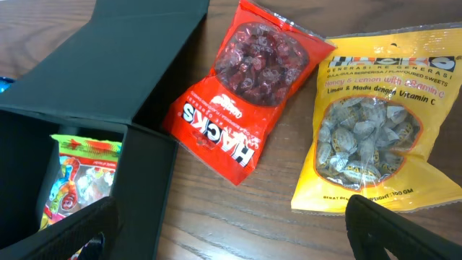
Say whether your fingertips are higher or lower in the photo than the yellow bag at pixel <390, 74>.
lower

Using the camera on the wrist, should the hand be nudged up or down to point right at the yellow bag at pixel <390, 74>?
up

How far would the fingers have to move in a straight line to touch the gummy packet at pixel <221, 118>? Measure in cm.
13.7 centimeters

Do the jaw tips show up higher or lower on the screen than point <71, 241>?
higher

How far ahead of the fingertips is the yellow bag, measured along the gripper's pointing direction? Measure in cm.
11.7 centimeters

